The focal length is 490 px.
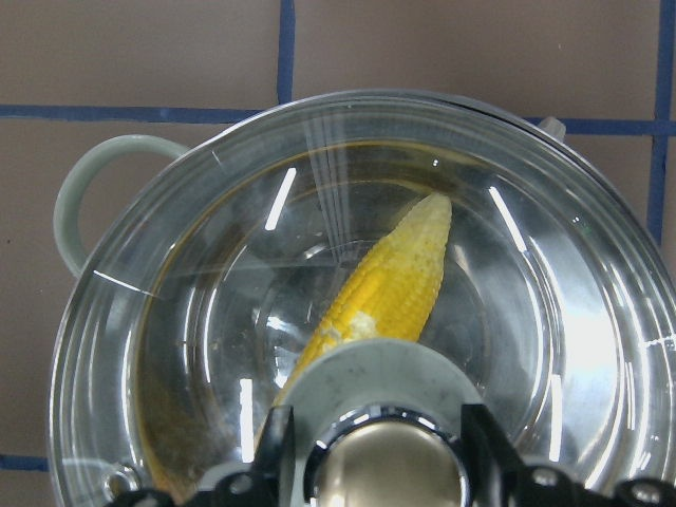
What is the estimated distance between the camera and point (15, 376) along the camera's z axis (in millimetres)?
332

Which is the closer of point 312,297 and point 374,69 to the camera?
point 312,297

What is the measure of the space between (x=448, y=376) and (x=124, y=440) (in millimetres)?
136

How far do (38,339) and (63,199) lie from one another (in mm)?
179

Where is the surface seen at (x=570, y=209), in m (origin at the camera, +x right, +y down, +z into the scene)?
(0.092, -0.016, 0.198)

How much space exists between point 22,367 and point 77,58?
21.1cm

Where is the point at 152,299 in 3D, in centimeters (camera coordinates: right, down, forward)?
(-8.1, 2.1, 20.5)

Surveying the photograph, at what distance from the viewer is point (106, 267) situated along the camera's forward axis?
0.190 metres

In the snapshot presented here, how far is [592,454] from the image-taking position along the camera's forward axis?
212mm

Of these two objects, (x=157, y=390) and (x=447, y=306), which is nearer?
(x=157, y=390)

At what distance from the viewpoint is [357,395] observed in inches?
5.93

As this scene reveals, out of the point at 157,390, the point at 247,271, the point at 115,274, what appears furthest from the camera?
the point at 247,271

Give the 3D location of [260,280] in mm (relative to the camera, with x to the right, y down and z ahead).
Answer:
(-46, 17, 268)

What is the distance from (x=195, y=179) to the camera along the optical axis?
7.48 inches

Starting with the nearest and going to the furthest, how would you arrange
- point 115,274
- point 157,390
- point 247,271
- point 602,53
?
point 115,274
point 157,390
point 247,271
point 602,53

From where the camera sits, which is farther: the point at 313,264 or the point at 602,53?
the point at 602,53

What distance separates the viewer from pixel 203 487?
0.370 feet

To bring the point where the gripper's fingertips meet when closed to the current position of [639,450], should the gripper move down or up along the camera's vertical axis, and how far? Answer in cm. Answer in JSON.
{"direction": "down", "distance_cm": 2.1}

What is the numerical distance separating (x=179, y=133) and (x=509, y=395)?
25.8 centimetres

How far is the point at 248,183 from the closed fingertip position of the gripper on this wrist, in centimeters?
10.9

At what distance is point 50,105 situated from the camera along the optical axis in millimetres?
322

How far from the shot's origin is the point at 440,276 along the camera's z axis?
0.240 meters

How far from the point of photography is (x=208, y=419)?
0.806ft

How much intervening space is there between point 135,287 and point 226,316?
0.224ft

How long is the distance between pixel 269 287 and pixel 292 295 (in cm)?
1.4

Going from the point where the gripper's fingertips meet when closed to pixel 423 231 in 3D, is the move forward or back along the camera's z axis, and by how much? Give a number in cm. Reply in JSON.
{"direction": "forward", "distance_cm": 7.7}

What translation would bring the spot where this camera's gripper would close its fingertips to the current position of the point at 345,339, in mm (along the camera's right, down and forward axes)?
(-10, -19, 66)
